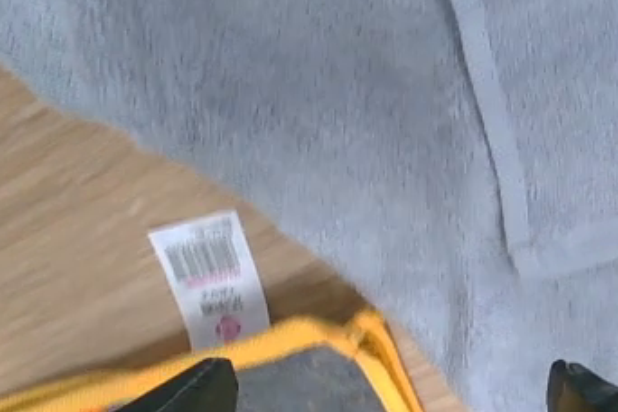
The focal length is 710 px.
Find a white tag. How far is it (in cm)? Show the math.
Pixel: (206, 261)
Edges: (174, 292), (253, 265)
Size in pixels = √((253 − 174)² + (292 − 265)²) = 83 px
Physical size ≈ 2.9 cm
Depth = focal length × physical size / size in pixels = 710 × 2.9 / 83 = 24.8 cm
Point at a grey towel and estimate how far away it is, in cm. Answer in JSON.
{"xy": [519, 85], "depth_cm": 19.1}
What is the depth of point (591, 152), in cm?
20.2
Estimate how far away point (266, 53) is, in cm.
18.0
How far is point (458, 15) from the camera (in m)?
0.181
